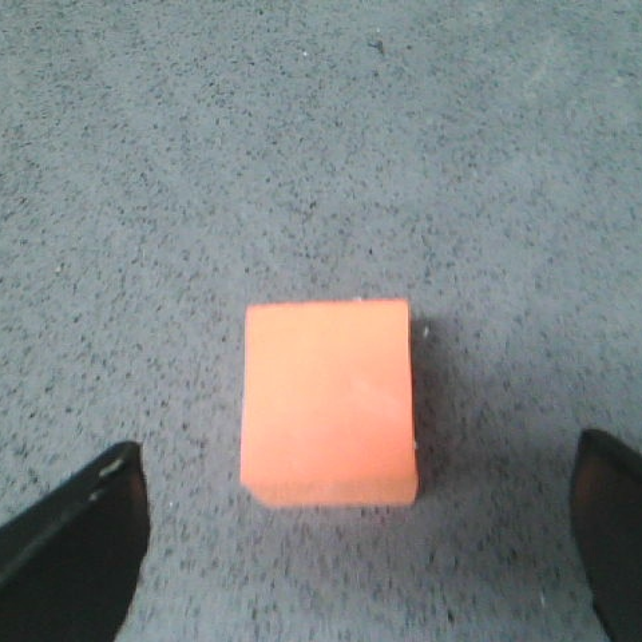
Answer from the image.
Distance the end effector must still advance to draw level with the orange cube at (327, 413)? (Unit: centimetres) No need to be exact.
~10 cm
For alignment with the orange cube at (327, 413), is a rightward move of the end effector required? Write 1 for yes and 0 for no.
0
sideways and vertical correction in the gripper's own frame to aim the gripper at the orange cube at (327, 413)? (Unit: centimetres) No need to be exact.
1 cm left; 4 cm down
